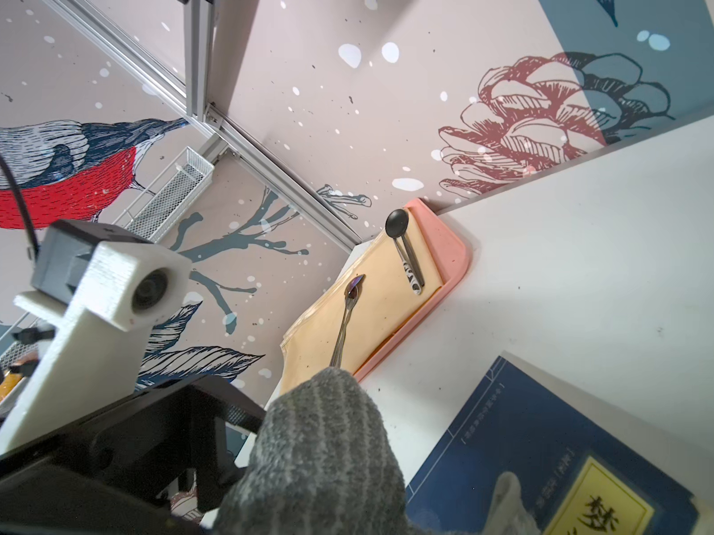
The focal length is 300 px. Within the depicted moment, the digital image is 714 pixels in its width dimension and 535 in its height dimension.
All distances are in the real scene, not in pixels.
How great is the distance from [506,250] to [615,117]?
127 millimetres

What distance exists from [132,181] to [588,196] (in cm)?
73.2

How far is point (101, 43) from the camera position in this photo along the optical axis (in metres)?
0.55

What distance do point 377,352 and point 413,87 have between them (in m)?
0.29

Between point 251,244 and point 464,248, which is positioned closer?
point 464,248

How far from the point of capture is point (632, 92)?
0.22 m

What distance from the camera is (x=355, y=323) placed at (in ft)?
1.43

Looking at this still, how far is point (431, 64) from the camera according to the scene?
1.023ft

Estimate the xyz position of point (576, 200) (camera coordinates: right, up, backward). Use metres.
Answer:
(0.179, 0.051, -0.239)

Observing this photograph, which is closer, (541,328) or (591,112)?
(541,328)

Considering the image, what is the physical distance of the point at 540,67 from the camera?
25.1cm

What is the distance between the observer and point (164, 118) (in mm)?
614

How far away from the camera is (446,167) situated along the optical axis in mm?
401

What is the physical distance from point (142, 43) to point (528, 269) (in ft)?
2.37

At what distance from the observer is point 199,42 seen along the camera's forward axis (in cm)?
41.3

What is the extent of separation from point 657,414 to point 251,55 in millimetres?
553

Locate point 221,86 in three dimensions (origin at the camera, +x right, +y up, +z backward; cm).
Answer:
(-24.0, 30.1, -54.1)

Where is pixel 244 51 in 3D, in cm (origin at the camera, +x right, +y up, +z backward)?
(-16.4, 29.5, -44.4)

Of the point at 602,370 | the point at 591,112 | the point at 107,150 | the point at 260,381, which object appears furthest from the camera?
the point at 260,381

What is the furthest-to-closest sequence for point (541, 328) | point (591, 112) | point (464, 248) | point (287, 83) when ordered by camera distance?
1. point (287, 83)
2. point (464, 248)
3. point (591, 112)
4. point (541, 328)

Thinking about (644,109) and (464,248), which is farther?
(464,248)

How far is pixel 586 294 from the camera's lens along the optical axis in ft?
0.61

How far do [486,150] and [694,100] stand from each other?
170 millimetres
